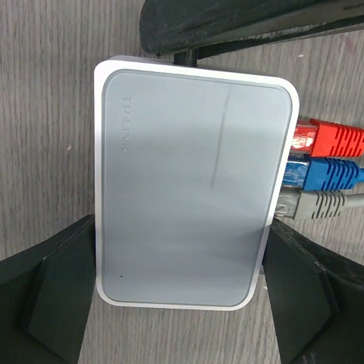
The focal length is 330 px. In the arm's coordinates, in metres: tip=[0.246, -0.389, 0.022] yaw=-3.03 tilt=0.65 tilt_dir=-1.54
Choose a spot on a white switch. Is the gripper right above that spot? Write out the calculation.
White switch: at (194, 182)
Where the gripper would land: (178, 223)
Offset right in the picture: about 0.006 m
Offset up in the picture: about 0.025 m
Picture right, in the arm's axes = (cos(yaw), sin(yaw)) = (cos(-3.03), sin(-3.03)) = (-0.994, -0.111)
Picture up, in the arm's axes = (-sin(yaw), cos(yaw)) = (0.111, -0.994)
Move = offset right * picture right + offset up * picture up = 0.006 * (-0.994, -0.111) + 0.025 * (0.111, -0.994) = (-0.003, -0.026) m
Target = tip + move = (0.246, -0.389) + (-0.003, -0.026) = (0.243, -0.415) m
Length of the move = sqrt((-0.003)^2 + (-0.026)^2) = 0.026 m
Lined up (within 0.02 m)? 0.026 >= 0.02, so no
